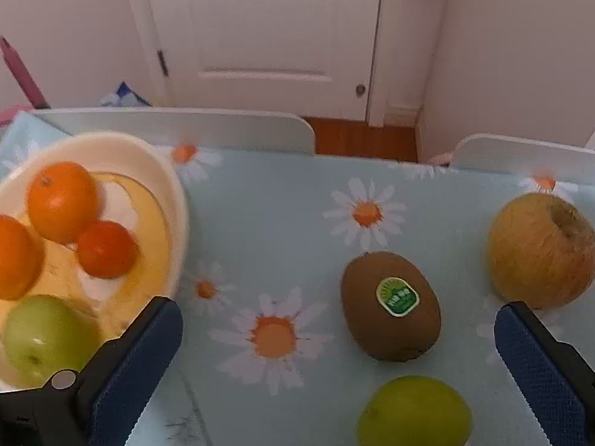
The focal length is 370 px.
Is the x-value of the large yellow apple at <543, 251> larger than that of the small tangerine at <108, 250> in the image?
yes

When adding a border on one side to centre the kiwi, which side is left without a border, left or right?
left

If a bug swapped left and right in a detector, which object would it wrongly call the right one, the kiwi or the green apple at <41, 339>?
the green apple

Passing an item from the spot of the small tangerine at <108, 250> to the spot of the large yellow apple at <543, 251>, which image direction does it move: right or left?
right

